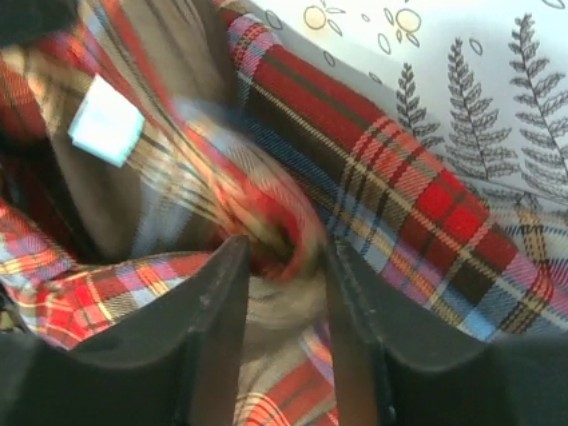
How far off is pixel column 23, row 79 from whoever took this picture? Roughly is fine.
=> ~18 cm
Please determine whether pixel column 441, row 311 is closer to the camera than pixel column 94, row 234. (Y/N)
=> Y
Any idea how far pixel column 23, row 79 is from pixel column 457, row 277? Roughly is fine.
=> ~16 cm
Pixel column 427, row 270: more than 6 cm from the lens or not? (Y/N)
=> Y
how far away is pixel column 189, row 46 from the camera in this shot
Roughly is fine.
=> ~16 cm
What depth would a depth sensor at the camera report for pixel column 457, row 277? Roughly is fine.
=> ~14 cm
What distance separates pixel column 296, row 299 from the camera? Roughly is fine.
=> ~16 cm
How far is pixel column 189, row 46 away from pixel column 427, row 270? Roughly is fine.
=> ~10 cm
